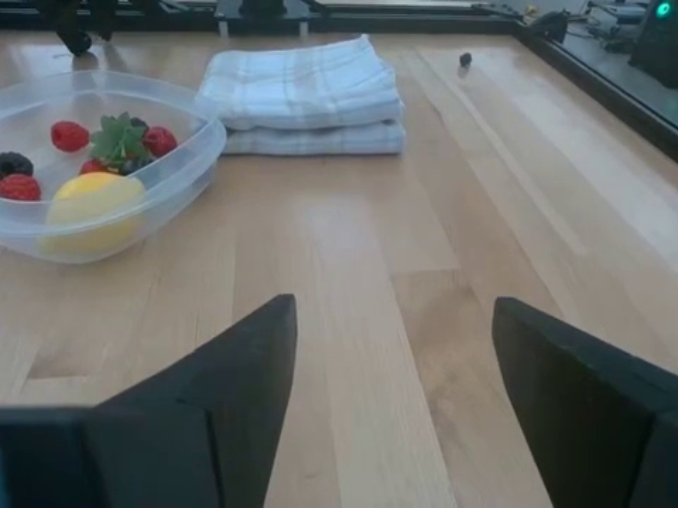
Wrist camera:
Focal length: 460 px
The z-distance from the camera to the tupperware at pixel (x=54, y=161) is 0.352 m.
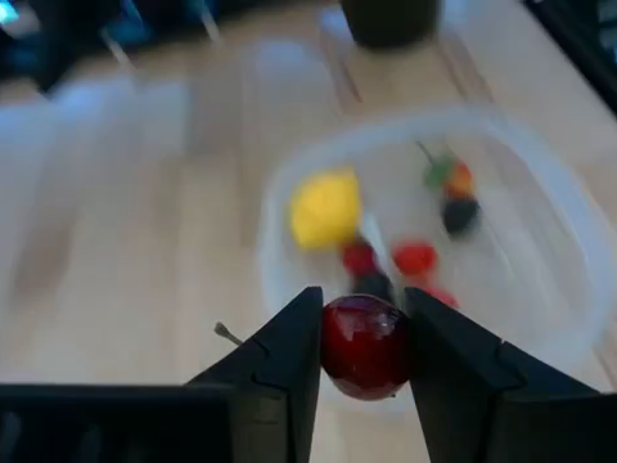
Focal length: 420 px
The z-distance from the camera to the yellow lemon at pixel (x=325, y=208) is 0.249 m.
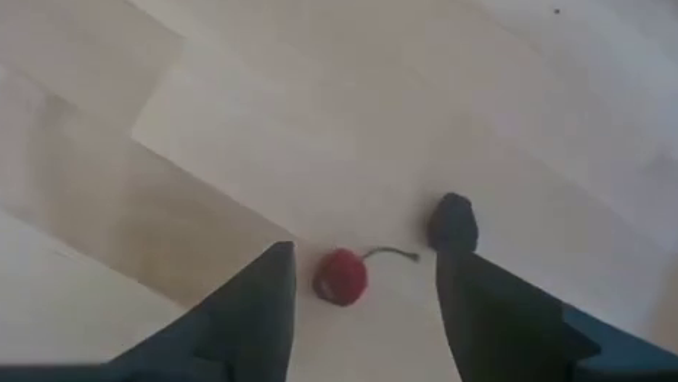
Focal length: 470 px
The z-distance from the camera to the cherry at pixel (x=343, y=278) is 0.199 m.
